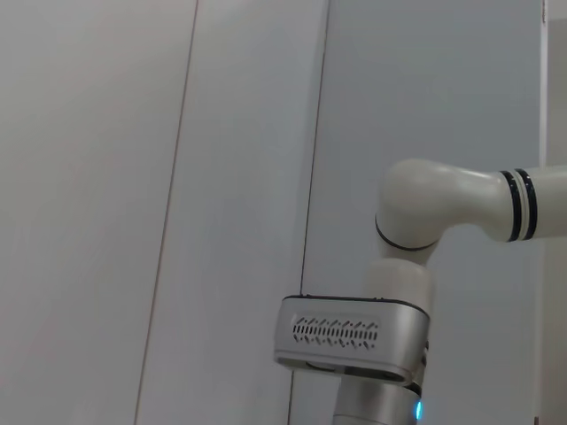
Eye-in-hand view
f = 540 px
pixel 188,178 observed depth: 27.8 inches.
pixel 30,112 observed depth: 19.8 inches.
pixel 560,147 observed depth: 65.9 inches.
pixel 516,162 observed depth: 33.0 inches.
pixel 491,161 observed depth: 33.8 inches.
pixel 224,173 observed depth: 30.6 inches.
